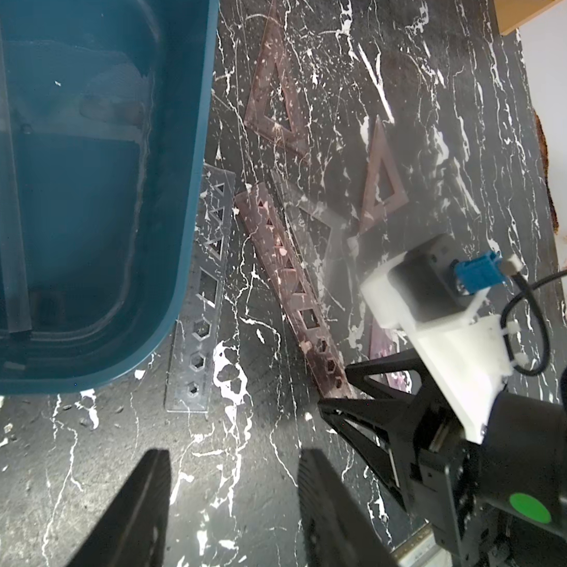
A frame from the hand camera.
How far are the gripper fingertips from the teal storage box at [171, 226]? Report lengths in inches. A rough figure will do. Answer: 5 in.
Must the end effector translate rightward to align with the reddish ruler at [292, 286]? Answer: Yes.
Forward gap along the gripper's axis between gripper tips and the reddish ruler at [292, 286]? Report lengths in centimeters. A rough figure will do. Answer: 18 cm.
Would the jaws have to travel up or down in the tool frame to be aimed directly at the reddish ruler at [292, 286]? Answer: Down.
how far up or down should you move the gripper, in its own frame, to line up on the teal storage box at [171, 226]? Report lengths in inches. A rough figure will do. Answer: Up by 1 in.
